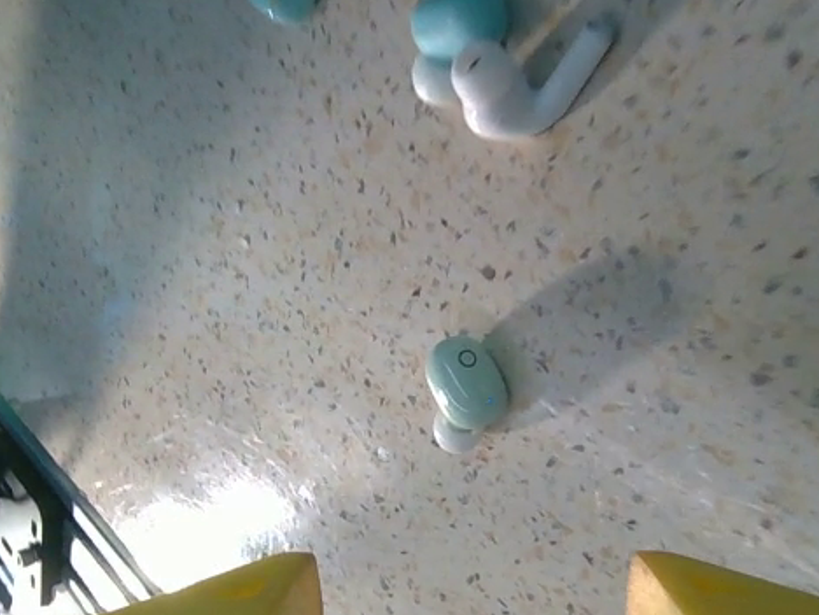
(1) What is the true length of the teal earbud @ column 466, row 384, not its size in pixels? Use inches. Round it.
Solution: 1 in
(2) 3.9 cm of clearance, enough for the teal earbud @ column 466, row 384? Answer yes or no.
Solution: Yes
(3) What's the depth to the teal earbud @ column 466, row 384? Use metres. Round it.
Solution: 0.15 m
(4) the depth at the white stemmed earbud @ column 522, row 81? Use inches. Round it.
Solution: 5 in
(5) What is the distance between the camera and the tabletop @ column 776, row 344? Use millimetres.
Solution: 120 mm
